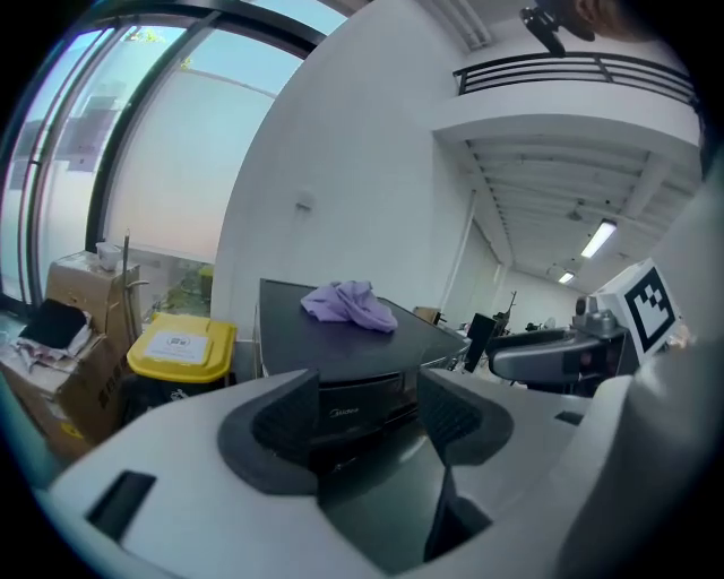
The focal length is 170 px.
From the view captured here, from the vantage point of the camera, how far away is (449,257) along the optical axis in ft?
6.624

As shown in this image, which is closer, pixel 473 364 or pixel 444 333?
pixel 444 333

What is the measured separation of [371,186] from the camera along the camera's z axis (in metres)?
1.048

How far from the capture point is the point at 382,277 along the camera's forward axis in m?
1.363

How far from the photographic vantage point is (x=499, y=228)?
2.980 meters

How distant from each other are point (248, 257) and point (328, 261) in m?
0.457

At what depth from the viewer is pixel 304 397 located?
0.249 ft

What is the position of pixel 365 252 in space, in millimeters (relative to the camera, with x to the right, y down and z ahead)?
(2, -248, 1188)

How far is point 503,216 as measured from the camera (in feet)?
8.471

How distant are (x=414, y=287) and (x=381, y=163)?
115.7cm

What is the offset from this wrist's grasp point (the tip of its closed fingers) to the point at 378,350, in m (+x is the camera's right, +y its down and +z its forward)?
(0.017, 0.069, 0.211)

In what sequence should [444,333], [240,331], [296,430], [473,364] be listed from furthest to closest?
1. [473,364]
2. [240,331]
3. [444,333]
4. [296,430]

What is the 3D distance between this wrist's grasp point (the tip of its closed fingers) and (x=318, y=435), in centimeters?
19.5

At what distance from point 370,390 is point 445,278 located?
2.143 meters

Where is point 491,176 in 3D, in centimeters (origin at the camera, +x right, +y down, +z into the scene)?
(171.5, -151.3, 176.4)

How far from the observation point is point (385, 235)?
1249 millimetres

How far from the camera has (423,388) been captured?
80 mm

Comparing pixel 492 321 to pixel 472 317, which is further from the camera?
pixel 472 317

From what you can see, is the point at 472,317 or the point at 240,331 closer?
the point at 240,331

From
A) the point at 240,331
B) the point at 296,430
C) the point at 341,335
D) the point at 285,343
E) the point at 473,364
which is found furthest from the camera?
the point at 473,364

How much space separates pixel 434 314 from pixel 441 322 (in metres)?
0.152

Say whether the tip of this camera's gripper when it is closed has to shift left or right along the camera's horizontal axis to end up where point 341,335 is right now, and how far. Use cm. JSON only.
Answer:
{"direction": "left", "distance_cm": 5.8}

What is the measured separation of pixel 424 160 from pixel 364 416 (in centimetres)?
176.9

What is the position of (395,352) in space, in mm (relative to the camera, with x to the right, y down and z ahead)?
(60, 131, 330)

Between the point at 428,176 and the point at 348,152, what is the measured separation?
84.5 centimetres

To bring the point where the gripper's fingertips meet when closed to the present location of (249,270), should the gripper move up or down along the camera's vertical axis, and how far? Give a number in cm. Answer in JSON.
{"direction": "up", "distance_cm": 13.9}

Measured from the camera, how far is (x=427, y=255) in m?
1.664
